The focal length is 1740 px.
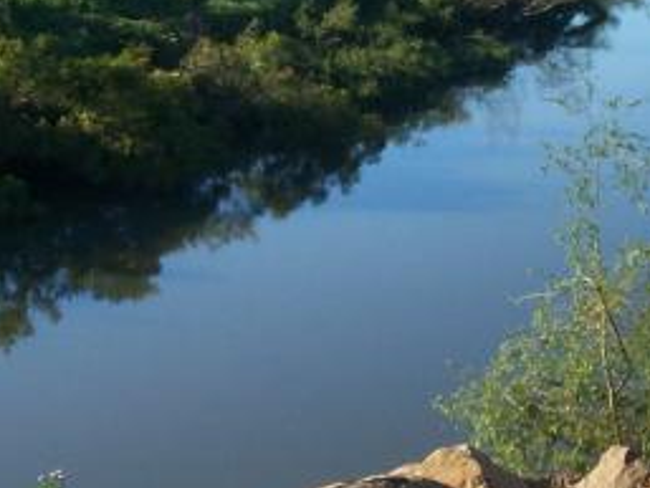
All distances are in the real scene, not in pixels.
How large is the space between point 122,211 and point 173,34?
4917 millimetres

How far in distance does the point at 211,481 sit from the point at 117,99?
8404 millimetres

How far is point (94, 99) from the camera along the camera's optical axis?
19431mm

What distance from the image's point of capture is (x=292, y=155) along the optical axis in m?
21.9

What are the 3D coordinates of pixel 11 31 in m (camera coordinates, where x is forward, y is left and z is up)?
(21.46, 3.92, 2.66)

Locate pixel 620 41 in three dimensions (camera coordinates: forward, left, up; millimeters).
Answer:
(31104, -5184, 3572)

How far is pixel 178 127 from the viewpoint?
19.8 m

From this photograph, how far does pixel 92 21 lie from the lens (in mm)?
22983

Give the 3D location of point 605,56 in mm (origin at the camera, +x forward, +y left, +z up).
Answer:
(29631, -4686, 3149)

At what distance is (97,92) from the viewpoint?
19.4 metres

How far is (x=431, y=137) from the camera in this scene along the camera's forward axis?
23508mm

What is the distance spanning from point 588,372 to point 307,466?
241 centimetres

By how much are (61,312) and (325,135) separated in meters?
6.89

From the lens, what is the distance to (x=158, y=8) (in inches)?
968

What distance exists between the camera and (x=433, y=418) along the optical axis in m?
12.9

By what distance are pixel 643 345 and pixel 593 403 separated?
1.56 feet

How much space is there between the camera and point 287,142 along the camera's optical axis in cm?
2197

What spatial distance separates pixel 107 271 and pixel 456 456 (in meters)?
10.3
